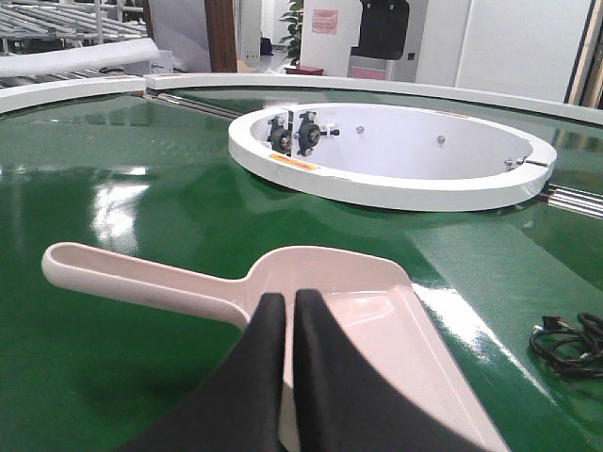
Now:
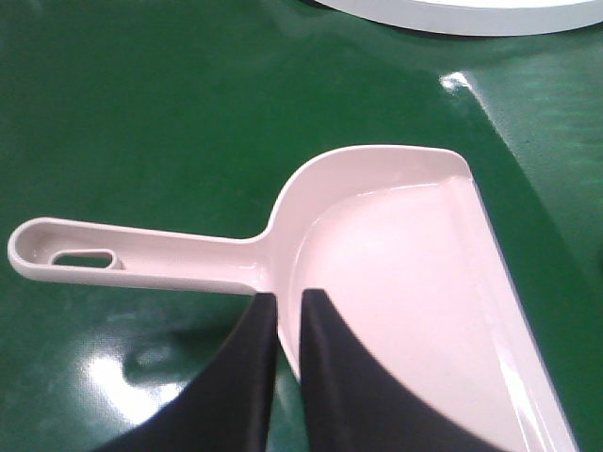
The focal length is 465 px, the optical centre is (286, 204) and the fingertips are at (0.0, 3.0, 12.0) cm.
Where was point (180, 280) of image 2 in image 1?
[174, 295]
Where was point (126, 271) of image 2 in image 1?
[134, 281]
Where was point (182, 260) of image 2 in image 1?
[176, 287]
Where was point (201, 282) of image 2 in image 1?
[190, 297]
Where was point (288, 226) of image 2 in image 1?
[264, 285]
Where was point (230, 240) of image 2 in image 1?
[216, 278]
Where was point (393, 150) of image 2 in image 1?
[347, 254]
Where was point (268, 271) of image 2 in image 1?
[247, 308]
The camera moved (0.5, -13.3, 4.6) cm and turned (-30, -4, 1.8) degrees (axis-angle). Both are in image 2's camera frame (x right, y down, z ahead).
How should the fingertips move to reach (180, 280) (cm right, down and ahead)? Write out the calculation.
Match in image 1: (174, 295)
Lens distortion: small
With the camera's turn undone = (174, 295) rotated by (30, 4, -1.8) degrees = (204, 48)
Shift in y = 48 − 280 = -232 px
Pixels from centre = 48 − 204 = -156 px
Depth = (focal length × move down − pixels from centre × move ahead) ÷ shift = (465 × (-13.3) − (-156) × 4.6) ÷ (-232) = (-6184.5 − (-717.6)) ÷ (-232) = -5466.9 ÷ (-232) = 23.6 cm
Right of the camera = (x − centre x) × depth ÷ focal length = (180 − 286) × 23.6 ÷ 465 = -5.4 cm
Down from the camera = (y − centre y) × depth ÷ focal length = (280 − 204) × 23.6 ÷ 465 = 3.9 cm
From the fingertips = (right, down, depth) − fingertips = (-5.4, 3.9, 23.6) − (0.0, 3.0, 12.0) = (-5.4, 0.9, 11.6) cm
Between the fingers? no
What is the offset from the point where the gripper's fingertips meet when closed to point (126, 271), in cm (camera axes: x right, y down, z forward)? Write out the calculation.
Match in image 1: (134, 281)
Lens distortion: small
With the camera's turn undone = (134, 281) rotated by (30, 4, -1.8) degrees = (162, 35)
Shift in y = 35 − 271 = -236 px
Pixels from centre = 35 − 204 = -169 px
Depth = (focal length × move down − pixels from centre × move ahead) ÷ shift = (465 × (-13.3) − (-169) × 4.6) ÷ (-236) = (-6184.5 − (-777.4)) ÷ (-236) = -5407.1 ÷ (-236) = 22.9 cm
Right of the camera = (x − centre x) × depth ÷ focal length = (126 − 286) × 22.9 ÷ 465 = -7.9 cm
Down from the camera = (y − centre y) × depth ÷ focal length = (271 − 204) × 22.9 ÷ 465 = 3.3 cm
From the fingertips = (right, down, depth) − fingertips = (-7.9, 3.3, 22.9) − (0.0, 3.0, 12.0) = (-7.9, 0.3, 10.9) cm
Between the fingers? no
